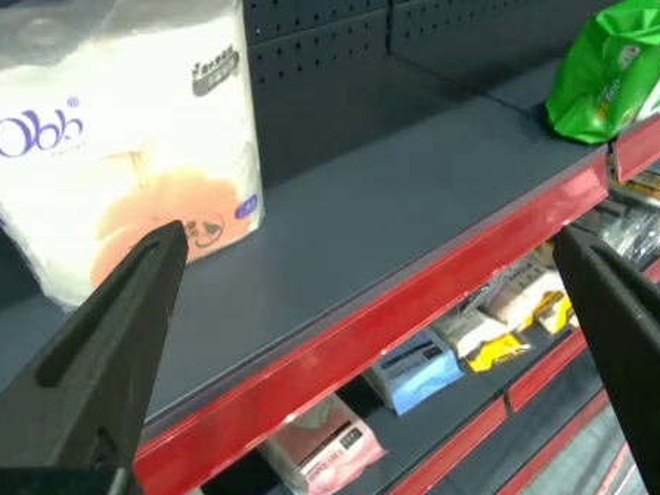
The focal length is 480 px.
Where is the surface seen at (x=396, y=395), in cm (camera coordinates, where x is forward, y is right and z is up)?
(67.8, 9.3, -20.7)

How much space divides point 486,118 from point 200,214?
31.0 centimetres

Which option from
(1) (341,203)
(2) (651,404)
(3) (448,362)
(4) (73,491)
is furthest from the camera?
(3) (448,362)

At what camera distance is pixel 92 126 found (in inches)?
9.92

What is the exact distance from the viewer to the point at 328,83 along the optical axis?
566mm

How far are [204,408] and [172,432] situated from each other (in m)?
0.020

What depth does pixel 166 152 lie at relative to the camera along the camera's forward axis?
0.286 meters

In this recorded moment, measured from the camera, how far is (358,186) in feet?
1.335

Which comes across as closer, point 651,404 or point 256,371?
point 651,404

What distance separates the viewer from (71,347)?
0.089m

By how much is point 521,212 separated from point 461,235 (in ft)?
0.218

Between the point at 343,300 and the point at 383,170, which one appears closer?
the point at 343,300

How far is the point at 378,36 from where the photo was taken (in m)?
0.615

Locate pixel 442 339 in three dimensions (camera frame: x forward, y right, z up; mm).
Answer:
(739, 171, -140)

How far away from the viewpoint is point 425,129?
1.564ft

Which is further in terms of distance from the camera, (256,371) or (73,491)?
(256,371)

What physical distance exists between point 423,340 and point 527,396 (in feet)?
0.603

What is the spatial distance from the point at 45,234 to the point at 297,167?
0.708ft

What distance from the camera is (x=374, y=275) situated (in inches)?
12.94

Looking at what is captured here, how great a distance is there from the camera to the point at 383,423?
2.249 ft

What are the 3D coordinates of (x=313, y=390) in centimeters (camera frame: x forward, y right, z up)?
(30.9, -1.0, -9.1)

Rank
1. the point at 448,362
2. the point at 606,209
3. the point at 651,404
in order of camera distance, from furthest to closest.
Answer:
1. the point at 606,209
2. the point at 448,362
3. the point at 651,404

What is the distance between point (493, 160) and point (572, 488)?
3.149 ft
